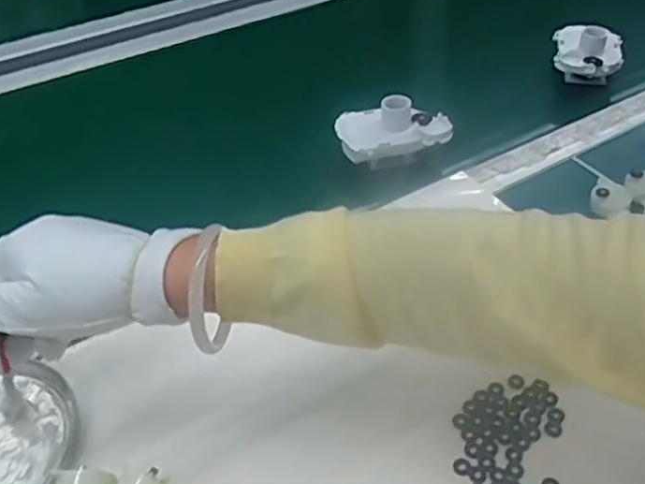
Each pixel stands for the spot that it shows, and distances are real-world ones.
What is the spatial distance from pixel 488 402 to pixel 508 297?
13.6cm

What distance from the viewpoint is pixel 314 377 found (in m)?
0.476

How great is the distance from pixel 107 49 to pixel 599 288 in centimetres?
72.1

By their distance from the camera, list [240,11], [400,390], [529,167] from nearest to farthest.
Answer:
[400,390], [529,167], [240,11]

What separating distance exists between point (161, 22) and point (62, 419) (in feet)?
1.957

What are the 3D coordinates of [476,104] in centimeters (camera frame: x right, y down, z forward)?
(22.5, -20.1, 97.5)

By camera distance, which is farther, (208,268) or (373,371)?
(373,371)

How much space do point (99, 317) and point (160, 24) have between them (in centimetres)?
62.6

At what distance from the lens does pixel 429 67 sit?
3.180 ft

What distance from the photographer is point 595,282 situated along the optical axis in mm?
308

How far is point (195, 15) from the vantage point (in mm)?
916

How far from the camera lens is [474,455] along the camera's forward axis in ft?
1.381

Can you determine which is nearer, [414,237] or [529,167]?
[414,237]

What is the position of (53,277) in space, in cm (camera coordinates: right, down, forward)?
(-13.9, 1.8, 36.6)

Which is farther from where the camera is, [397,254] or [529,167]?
[529,167]

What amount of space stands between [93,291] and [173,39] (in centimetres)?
59.9

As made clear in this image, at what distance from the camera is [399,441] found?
1.416 ft

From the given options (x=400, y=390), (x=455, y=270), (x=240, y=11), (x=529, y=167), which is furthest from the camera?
(x=240, y=11)

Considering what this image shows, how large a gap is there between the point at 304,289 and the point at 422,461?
141 mm

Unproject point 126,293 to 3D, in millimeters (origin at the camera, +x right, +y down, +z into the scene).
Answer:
(-104, 27, 372)

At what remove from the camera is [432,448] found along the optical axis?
426mm

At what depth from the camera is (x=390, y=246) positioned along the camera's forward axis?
35.3 cm

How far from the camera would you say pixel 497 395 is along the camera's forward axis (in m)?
0.448
